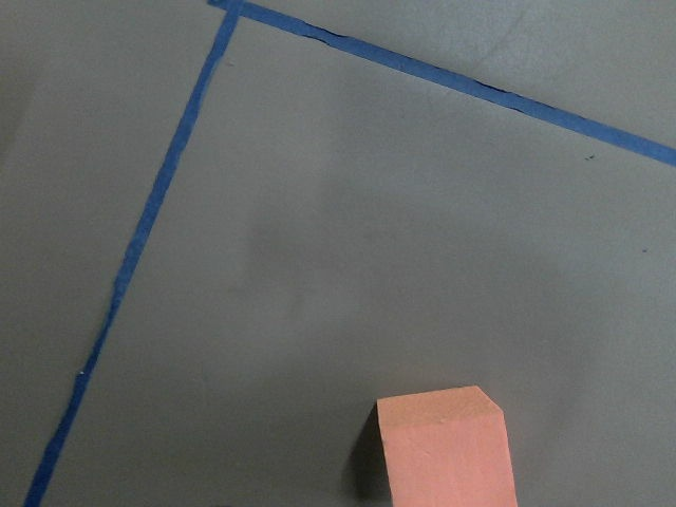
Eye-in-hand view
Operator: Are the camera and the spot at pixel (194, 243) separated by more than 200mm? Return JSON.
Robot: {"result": true}
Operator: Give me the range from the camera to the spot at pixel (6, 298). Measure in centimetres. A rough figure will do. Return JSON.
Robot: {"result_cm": 31}
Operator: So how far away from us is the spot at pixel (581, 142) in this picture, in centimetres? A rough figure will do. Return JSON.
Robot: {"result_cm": 30}
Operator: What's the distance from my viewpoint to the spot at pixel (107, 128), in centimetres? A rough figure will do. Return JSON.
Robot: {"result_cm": 31}
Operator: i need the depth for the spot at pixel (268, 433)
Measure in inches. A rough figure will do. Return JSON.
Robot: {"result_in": 12}
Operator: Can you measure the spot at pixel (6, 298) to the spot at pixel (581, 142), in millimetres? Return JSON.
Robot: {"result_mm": 373}
